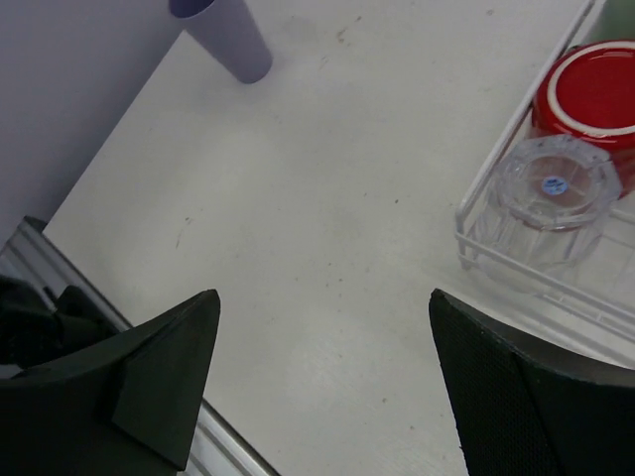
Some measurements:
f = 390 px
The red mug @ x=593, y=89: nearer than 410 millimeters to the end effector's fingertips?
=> Yes.
